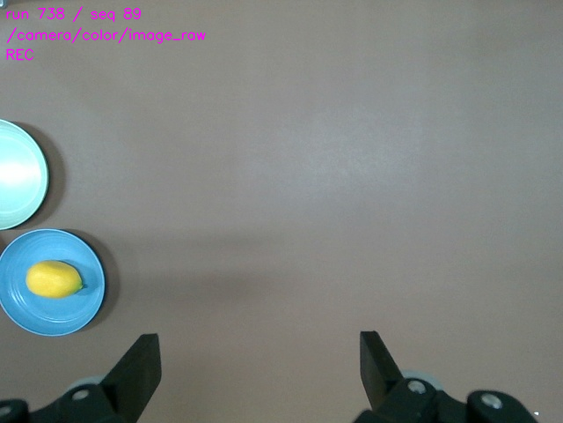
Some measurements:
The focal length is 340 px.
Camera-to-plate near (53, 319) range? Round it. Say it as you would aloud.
sixty-four centimetres
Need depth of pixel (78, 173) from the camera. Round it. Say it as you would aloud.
sixty-two centimetres
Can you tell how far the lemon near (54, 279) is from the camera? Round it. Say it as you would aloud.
fifty-eight centimetres
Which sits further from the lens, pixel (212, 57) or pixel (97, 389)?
pixel (212, 57)
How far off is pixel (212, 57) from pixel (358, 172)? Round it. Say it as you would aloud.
thirty-three centimetres
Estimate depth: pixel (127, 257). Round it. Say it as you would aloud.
sixty-three centimetres
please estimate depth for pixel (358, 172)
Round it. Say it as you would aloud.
sixty-one centimetres
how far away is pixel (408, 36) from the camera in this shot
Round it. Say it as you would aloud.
sixty centimetres
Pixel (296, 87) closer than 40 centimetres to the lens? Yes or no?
no
